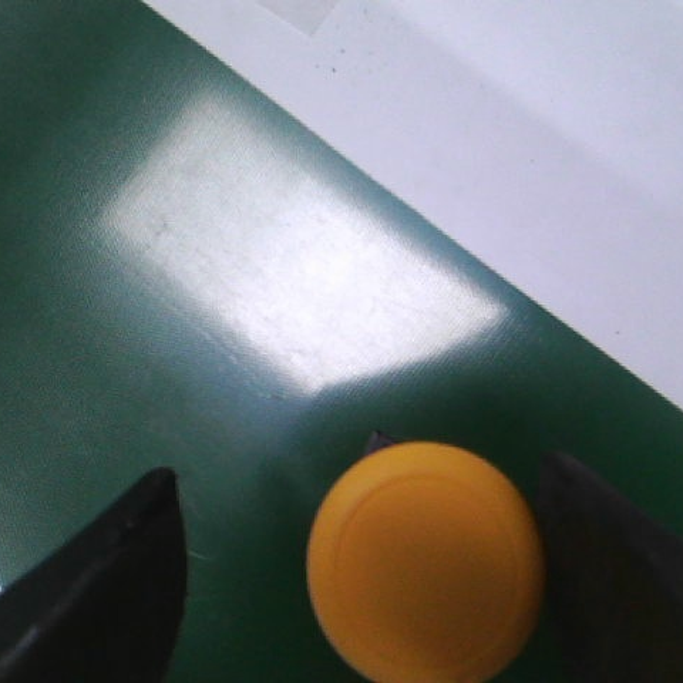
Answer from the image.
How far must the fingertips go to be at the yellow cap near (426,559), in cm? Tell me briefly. From the fingertips, the distance to the yellow cap near (426,559) comes to 1.2cm.
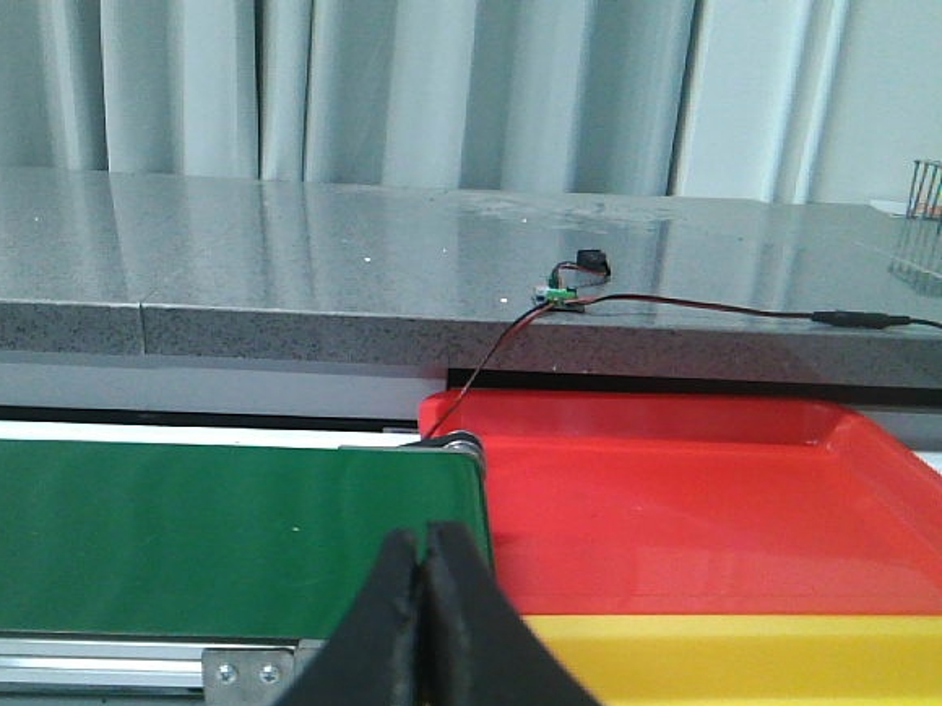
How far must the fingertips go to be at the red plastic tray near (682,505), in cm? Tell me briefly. From the fingertips, the distance to the red plastic tray near (682,505) comes to 44.0cm.
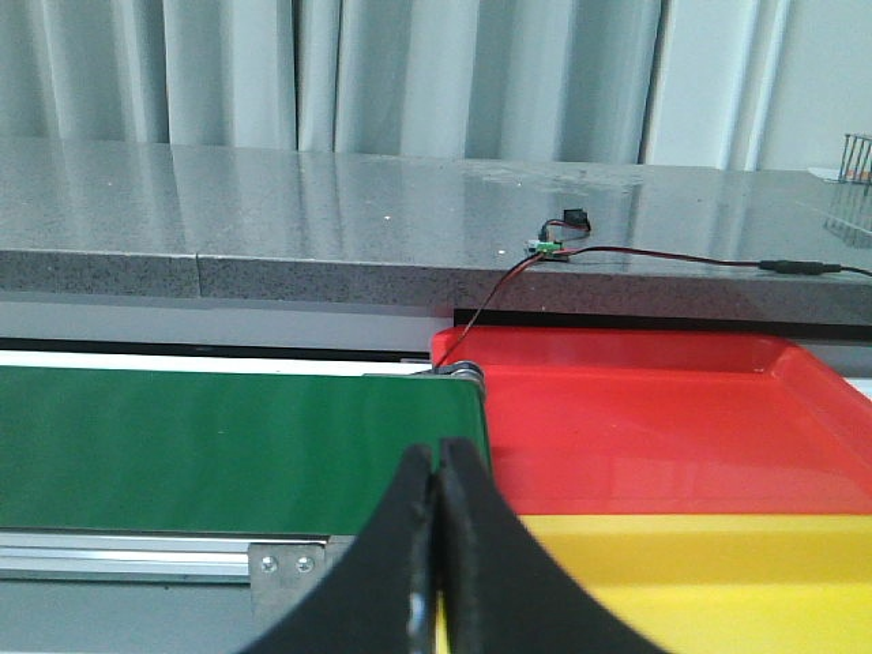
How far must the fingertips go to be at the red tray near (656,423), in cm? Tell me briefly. From the fingertips, the distance to the red tray near (656,423) comes to 44.4cm.
